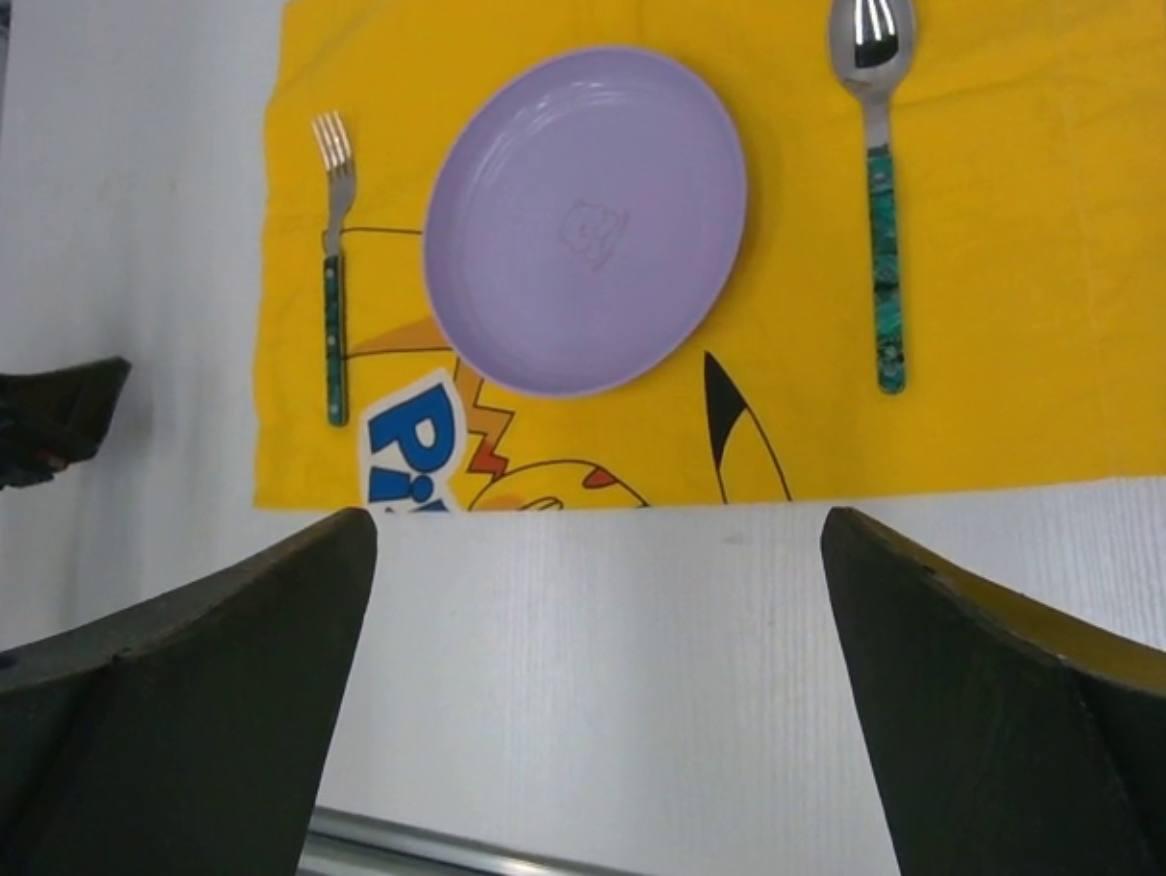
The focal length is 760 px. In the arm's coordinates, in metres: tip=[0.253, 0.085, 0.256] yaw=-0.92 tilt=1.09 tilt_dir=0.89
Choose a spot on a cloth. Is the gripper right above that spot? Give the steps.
Cloth: at (1063, 355)
Where the gripper would land: (810, 538)
Gap right in the picture: about 0.115 m
Gap up in the picture: about 0.080 m
Picture right, in the arm's axes = (cos(yaw), sin(yaw)) = (cos(-0.92), sin(-0.92)) = (0.606, -0.796)
Picture up, in the arm's axes = (-sin(yaw), cos(yaw)) = (0.796, 0.606)
Move = gap right * picture right + gap up * picture up = 0.115 * (0.606, -0.796) + 0.080 * (0.796, 0.606) = (0.133, -0.043) m
Goal = tip + move = (0.253, 0.085) + (0.133, -0.043) = (0.386, 0.042) m
Distance to move = sqrt(0.133^2 + (-0.043)^2) = 0.140 m
Lined up (within 0.02 m)? 0.140 >= 0.02, so no
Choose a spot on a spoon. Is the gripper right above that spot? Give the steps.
Spoon: at (874, 14)
Where the gripper would land: (810, 538)
Gap right in the picture: about 0.046 m
Gap up in the picture: about 0.248 m
Picture right, in the arm's axes = (cos(yaw), sin(yaw)) = (cos(-0.92), sin(-0.92)) = (0.606, -0.796)
Picture up, in the arm's axes = (-sin(yaw), cos(yaw)) = (0.796, 0.606)
Move = gap right * picture right + gap up * picture up = 0.046 * (0.606, -0.796) + 0.248 * (0.796, 0.606) = (0.225, 0.114) m
Goal = tip + move = (0.253, 0.085) + (0.225, 0.114) = (0.478, 0.199) m
Distance to move = sqrt(0.225^2 + 0.114^2) = 0.252 m
Lined up (within 0.02 m)? 0.252 >= 0.02, so no
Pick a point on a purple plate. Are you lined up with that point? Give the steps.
Purple plate: at (583, 231)
Where the gripper would land: (810, 538)
Gap right in the picture: about -0.120 m
Gap up in the picture: about 0.174 m
Picture right, in the arm's axes = (cos(yaw), sin(yaw)) = (cos(-0.92), sin(-0.92)) = (0.606, -0.796)
Picture up, in the arm's axes = (-sin(yaw), cos(yaw)) = (0.796, 0.606)
Move = gap right * picture right + gap up * picture up = -0.120 * (0.606, -0.796) + 0.174 * (0.796, 0.606) = (0.066, 0.201) m
Goal = tip + move = (0.253, 0.085) + (0.066, 0.201) = (0.319, 0.286) m
Distance to move = sqrt(0.066^2 + 0.201^2) = 0.212 m
Lined up (within 0.02 m)? 0.212 >= 0.02, so no
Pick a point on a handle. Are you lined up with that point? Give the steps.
Handle: at (882, 206)
Where the gripper would land: (810, 538)
Gap right in the picture: about 0.043 m
Gap up in the picture: about 0.158 m
Picture right, in the arm's axes = (cos(yaw), sin(yaw)) = (cos(-0.92), sin(-0.92)) = (0.606, -0.796)
Picture up, in the arm's axes = (-sin(yaw), cos(yaw)) = (0.796, 0.606)
Move = gap right * picture right + gap up * picture up = 0.043 * (0.606, -0.796) + 0.158 * (0.796, 0.606) = (0.152, 0.062) m
Goal = tip + move = (0.253, 0.085) + (0.152, 0.062) = (0.405, 0.147) m
Distance to move = sqrt(0.152^2 + 0.062^2) = 0.164 m
Lined up (within 0.02 m)? 0.164 >= 0.02, so no
